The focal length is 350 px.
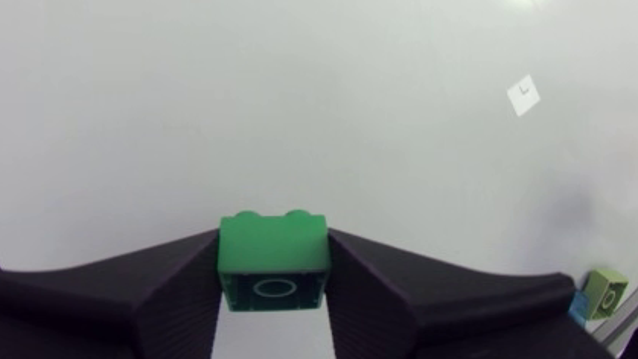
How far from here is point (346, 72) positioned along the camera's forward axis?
150mm

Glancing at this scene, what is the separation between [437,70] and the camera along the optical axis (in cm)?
15.0

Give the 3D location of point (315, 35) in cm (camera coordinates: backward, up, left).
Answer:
(-14.6, 6.4, 0.0)

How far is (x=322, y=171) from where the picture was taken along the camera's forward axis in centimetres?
16.2

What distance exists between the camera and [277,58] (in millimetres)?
148

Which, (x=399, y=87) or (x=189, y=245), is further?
(x=399, y=87)

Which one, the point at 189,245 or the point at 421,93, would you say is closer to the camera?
the point at 189,245

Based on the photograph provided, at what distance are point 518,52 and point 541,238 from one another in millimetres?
106

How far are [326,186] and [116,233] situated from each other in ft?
0.395

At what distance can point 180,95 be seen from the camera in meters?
0.151

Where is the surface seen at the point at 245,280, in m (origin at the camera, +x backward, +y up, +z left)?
(-0.098, -0.030, 0.021)

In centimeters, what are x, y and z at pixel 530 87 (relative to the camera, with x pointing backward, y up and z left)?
(-15.2, 4.4, -11.3)

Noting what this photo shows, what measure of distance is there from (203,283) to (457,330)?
0.059m

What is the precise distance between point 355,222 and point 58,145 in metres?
0.171

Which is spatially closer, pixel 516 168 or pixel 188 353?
pixel 188 353

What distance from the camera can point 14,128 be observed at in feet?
0.504

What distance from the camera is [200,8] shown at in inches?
5.56

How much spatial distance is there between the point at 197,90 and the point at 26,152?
4.99 inches

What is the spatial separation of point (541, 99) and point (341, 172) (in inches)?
4.55

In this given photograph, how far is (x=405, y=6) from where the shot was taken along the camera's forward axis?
14.3 centimetres

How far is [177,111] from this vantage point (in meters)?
0.153
